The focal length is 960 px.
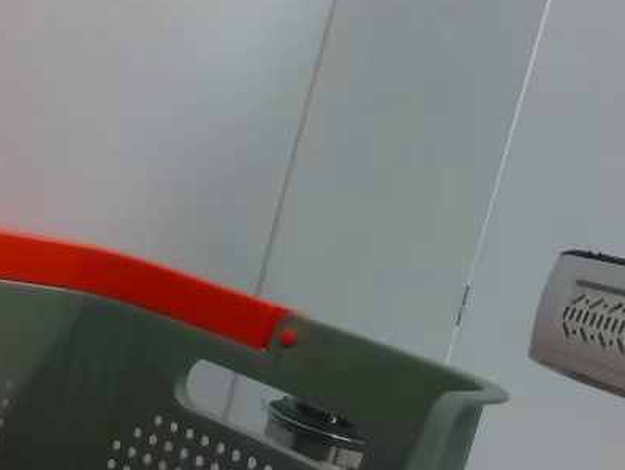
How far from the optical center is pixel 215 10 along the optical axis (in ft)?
1.899

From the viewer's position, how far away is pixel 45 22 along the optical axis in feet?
1.580

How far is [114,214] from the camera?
550 millimetres

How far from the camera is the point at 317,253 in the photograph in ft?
2.407

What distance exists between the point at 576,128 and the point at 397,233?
0.809 feet

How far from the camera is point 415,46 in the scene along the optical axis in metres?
0.783

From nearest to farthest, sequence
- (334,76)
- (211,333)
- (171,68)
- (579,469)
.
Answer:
1. (211,333)
2. (171,68)
3. (334,76)
4. (579,469)

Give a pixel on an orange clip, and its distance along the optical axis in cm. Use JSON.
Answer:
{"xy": [30, 269], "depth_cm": 47.9}

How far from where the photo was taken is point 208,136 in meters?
0.599

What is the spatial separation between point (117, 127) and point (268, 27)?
139 mm

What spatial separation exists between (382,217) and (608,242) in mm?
258

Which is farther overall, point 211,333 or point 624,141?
point 624,141

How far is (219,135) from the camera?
608mm

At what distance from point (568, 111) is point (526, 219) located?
11.4cm

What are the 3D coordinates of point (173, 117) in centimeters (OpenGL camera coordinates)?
(-8.3, 7.0, -57.0)

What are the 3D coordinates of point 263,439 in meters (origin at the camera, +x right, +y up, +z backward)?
(-0.024, -0.099, -0.463)

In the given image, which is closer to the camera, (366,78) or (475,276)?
(366,78)

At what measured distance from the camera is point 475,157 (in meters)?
0.939
